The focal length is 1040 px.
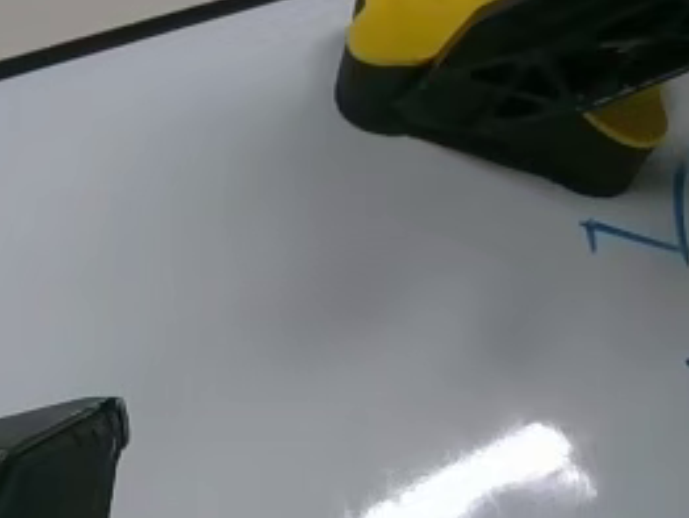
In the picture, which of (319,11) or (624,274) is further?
(319,11)

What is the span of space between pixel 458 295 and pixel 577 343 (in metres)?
0.025

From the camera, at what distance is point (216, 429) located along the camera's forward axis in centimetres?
18.5

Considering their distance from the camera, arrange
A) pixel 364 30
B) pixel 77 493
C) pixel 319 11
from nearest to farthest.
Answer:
pixel 77 493 < pixel 364 30 < pixel 319 11

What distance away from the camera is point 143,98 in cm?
22.8

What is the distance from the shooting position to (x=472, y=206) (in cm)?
22.2

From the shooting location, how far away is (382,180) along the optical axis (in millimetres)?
223

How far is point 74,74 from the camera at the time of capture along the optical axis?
0.229 metres

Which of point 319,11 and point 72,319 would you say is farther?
point 319,11

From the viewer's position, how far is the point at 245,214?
8.40 inches

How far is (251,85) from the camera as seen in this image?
23.4 centimetres

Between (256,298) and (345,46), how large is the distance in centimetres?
5.8

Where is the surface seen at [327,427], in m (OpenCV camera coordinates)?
(-0.003, 0.031, 0.188)

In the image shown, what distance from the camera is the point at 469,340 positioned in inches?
7.97

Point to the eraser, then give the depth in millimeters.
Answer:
(440, 38), 209 millimeters

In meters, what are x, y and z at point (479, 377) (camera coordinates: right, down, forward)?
(0.026, 0.023, 0.198)

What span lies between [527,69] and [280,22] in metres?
0.076

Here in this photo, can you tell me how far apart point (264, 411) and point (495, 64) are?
0.076 m
